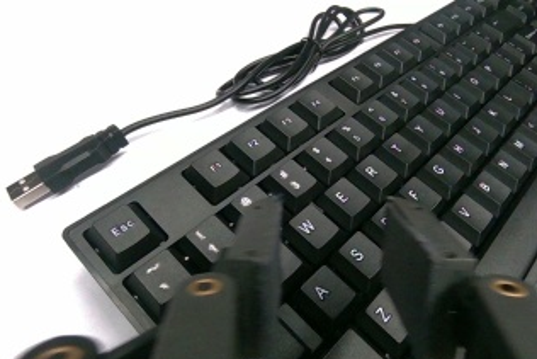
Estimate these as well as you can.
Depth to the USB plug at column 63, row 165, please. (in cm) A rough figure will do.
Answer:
14 cm.
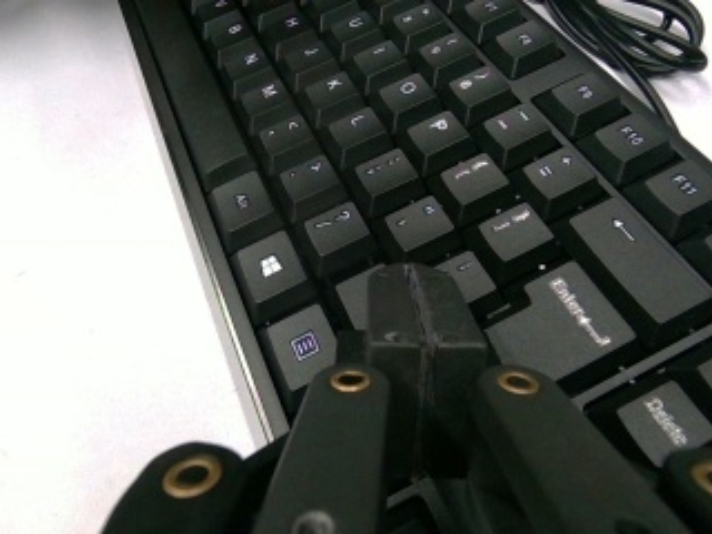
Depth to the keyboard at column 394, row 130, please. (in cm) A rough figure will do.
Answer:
14 cm.
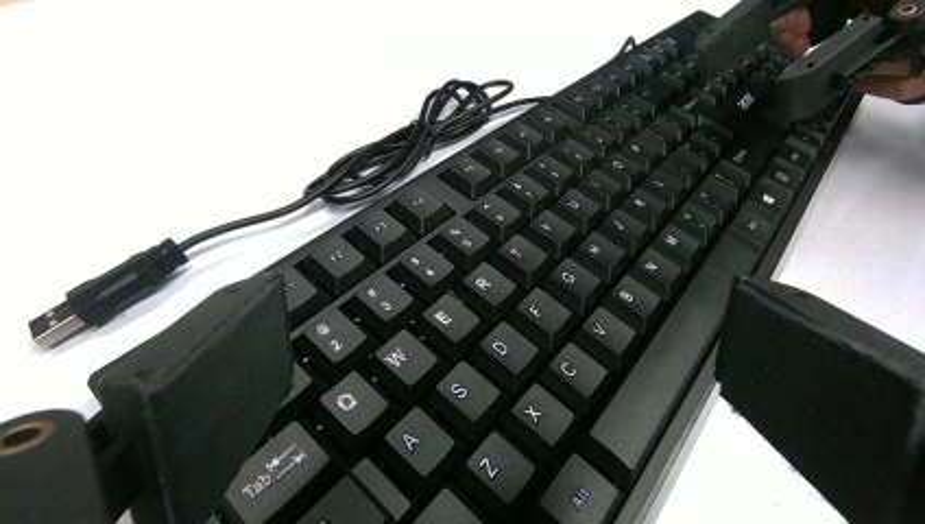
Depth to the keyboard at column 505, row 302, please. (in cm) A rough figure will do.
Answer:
15 cm.
